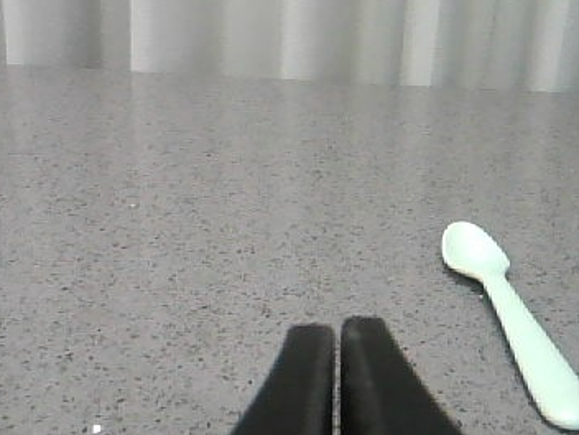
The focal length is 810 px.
- What is the remaining forward travel for the fingers to reach the spoon, in cm? Round it.
= 27
- Is the spoon to your left, gripper-wise?
= no
